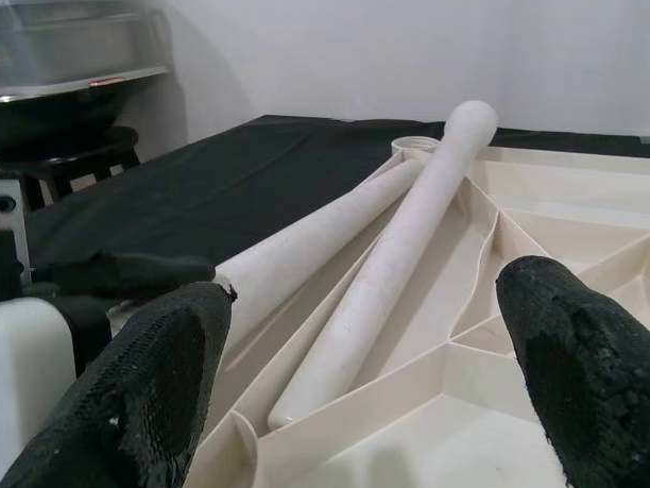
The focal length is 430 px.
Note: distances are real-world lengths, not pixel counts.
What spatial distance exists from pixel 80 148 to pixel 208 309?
886mm

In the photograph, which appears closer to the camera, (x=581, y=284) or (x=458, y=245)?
(x=581, y=284)

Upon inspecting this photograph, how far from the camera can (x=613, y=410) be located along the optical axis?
0.062 meters

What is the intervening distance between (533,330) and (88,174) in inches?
36.60

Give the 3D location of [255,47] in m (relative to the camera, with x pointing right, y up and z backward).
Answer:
(-0.125, 0.354, -0.772)

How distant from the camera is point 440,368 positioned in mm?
212

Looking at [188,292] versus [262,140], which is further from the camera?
[262,140]

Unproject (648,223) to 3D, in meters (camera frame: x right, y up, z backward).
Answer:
(0.244, 0.015, -0.322)

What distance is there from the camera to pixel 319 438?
18.8 centimetres

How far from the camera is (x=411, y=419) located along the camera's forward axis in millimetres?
205

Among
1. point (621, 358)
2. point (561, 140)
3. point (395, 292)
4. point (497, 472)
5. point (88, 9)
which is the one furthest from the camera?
point (88, 9)

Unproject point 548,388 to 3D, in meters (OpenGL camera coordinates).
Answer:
(0.040, -0.026, -0.076)

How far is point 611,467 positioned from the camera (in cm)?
6.3

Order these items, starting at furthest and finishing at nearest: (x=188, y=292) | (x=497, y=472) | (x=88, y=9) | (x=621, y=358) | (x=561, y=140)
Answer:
(x=88, y=9) > (x=561, y=140) > (x=497, y=472) > (x=188, y=292) > (x=621, y=358)

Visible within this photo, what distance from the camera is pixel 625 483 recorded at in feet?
0.200

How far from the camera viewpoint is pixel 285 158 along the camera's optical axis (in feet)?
2.369

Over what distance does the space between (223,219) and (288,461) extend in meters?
0.355

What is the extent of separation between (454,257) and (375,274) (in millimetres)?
99

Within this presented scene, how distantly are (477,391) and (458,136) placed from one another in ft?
0.827

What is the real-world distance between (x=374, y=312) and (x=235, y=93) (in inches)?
26.64

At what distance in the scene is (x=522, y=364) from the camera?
87 millimetres

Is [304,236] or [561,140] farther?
[561,140]

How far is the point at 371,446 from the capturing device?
0.642ft
